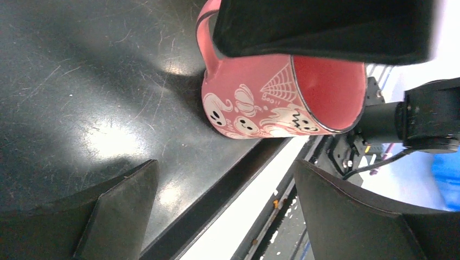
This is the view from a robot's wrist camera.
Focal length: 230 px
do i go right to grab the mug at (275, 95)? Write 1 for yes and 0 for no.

1

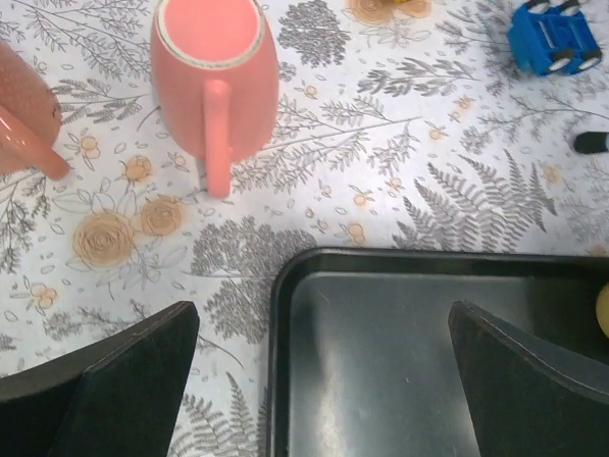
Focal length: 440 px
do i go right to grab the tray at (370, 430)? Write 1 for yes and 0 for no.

1

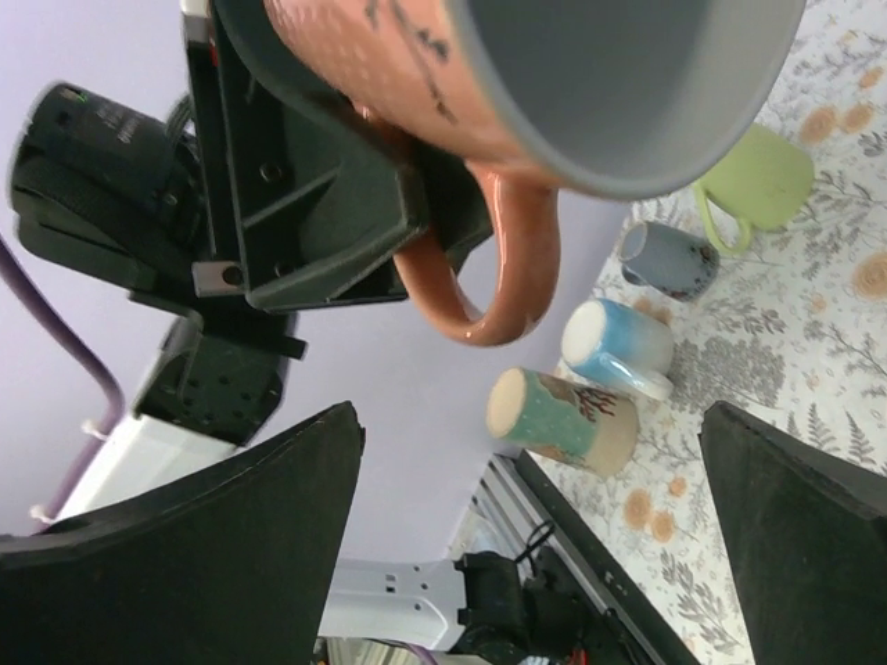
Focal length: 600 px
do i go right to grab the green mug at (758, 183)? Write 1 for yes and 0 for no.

1

